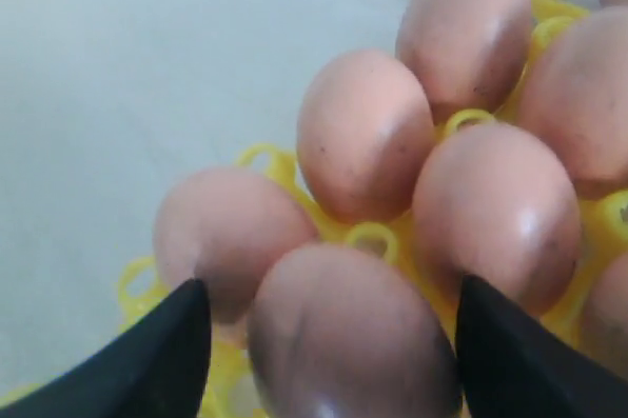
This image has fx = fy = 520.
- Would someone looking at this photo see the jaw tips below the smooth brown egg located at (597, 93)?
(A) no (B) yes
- B
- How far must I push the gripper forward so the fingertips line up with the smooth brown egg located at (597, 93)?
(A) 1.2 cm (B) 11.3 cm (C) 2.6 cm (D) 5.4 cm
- C
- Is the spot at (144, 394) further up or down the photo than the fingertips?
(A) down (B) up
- A
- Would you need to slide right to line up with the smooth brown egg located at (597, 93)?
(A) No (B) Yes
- B
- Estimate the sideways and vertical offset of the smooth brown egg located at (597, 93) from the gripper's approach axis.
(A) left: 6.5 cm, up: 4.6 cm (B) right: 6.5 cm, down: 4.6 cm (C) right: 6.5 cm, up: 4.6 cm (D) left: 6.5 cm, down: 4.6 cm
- C
